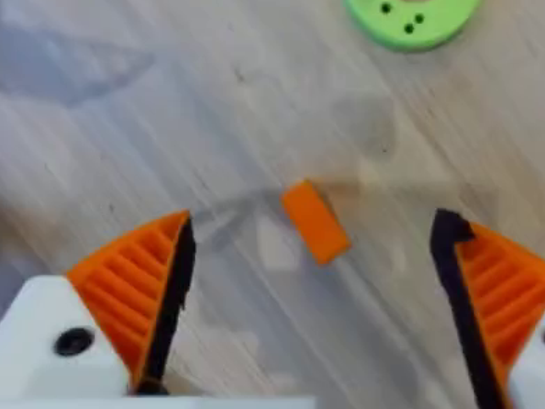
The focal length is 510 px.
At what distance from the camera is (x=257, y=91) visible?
339 mm

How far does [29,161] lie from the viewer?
350mm

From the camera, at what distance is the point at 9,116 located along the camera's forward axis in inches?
13.73

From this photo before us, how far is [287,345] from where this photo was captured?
35.3 centimetres

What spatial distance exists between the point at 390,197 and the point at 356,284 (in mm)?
64

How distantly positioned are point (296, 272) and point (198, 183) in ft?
0.29

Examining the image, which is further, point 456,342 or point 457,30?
point 456,342

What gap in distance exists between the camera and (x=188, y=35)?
33.8cm

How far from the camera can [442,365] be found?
34.9 cm

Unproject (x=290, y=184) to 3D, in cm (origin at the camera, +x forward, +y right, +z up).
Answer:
(34.3, 1.2, 1.3)

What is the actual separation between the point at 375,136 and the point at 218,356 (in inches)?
7.31

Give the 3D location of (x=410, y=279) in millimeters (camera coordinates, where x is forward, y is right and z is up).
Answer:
(345, 95, -52)

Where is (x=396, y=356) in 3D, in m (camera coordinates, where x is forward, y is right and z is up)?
(0.350, 0.087, -0.106)

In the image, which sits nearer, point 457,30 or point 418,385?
point 457,30

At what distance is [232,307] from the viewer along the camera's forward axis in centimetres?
35.2

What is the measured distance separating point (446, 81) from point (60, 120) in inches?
10.11

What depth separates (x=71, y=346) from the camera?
0.14 m

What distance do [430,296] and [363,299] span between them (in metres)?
0.05

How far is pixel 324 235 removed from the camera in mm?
262

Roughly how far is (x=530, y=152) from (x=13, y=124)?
1.132 ft

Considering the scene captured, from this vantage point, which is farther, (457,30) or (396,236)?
(396,236)
